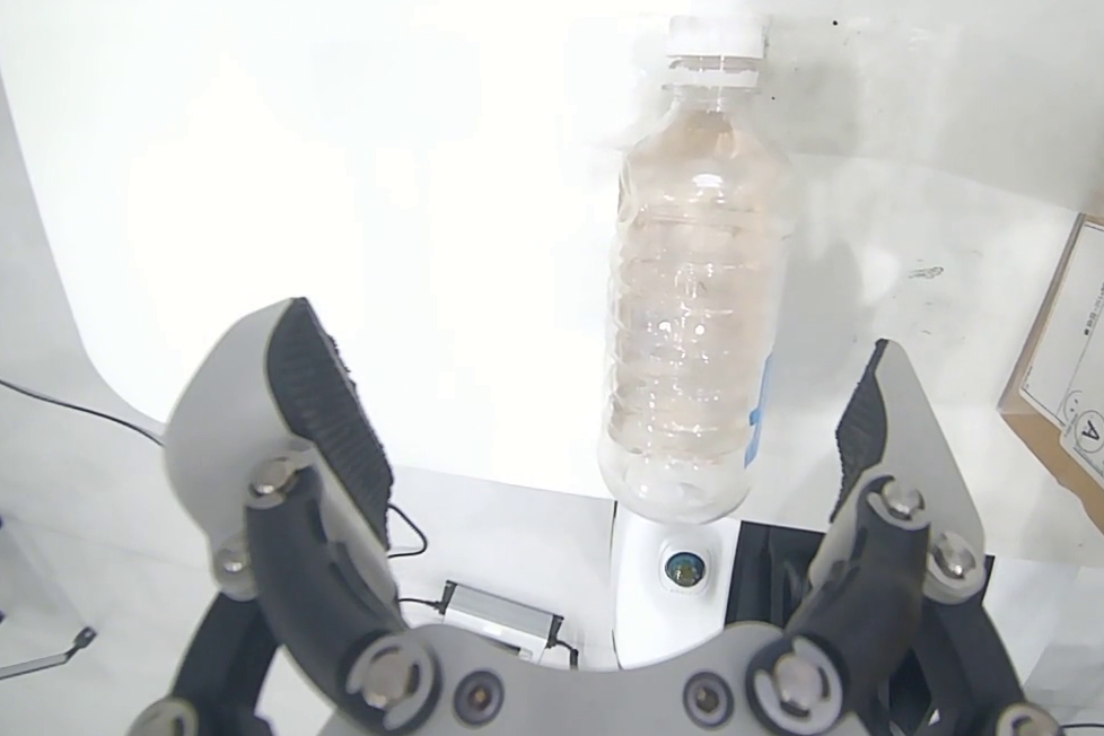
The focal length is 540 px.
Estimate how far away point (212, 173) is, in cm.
24.2
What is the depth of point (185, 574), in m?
1.357
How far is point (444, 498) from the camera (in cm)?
112.7
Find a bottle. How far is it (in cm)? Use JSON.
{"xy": [704, 194], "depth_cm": 17.1}
